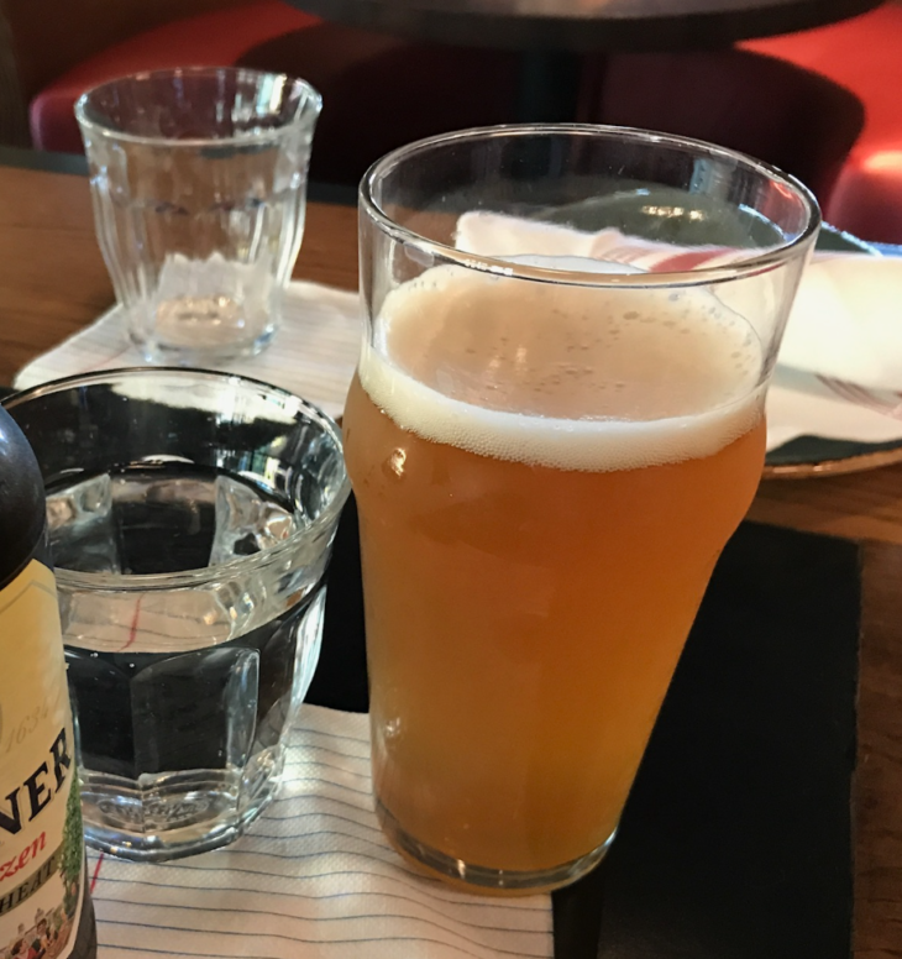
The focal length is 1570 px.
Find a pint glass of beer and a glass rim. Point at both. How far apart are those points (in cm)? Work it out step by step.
Pint glass of beer: at (547, 466), depth ≈ 29.1 cm
Glass rim: at (585, 276), depth ≈ 27.5 cm
Gap in the image plane ≈ 3.4 cm
Depth gap = 29.1 − 27.5 = 1.6 cm
Straight-line distance = √(gap in the image plane² + depth gap²) = √(3.4² + 1.6²) = 3.8 cm
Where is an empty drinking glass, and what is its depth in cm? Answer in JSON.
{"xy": [199, 204], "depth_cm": 54.0}
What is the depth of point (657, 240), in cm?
35.0
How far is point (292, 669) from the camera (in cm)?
35.3
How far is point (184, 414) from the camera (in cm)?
38.8
